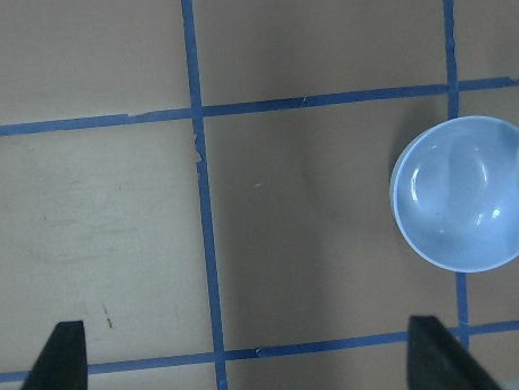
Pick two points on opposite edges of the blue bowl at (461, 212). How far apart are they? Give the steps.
True span ~ 13.5 cm
Edge pixels: (448, 120), (473, 271)
Span in pixels = sqrt((473 - 448)**2 + (271 - 120)**2) = 153 px
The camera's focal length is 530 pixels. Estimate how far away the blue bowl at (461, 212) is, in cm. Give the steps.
Distance from the camera = focal length * true span / span in pixels = 530 * 13.5 / 153 = 46.8 cm
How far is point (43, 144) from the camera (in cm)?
49.3
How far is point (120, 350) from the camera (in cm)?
51.3
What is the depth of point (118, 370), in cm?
51.4
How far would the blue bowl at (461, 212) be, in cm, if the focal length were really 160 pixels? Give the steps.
Distance from the camera = focal length * true span / span in pixels = 160 * 13.5 / 153 = 14.1 cm
